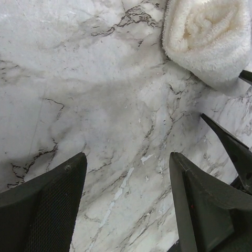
What is the depth value of the cream-white towel at 208,36?
Answer:
206 mm
Between pixel 94,210 and pixel 70,115, which is nearer the lens?
Answer:
pixel 70,115
Depth to pixel 97,160, please.
Answer:
186 mm
What's the camera's distance to pixel 13,112?
Answer:
132 mm
Range to pixel 156,236?
Answer:
291 mm
depth of pixel 42,13
Answer:
130 mm
Find the distance between pixel 94,112 and the camera.
Answer:
172 mm
Pixel 156,236 to the cream-white towel at 208,36, how far?
Answer:
244 mm
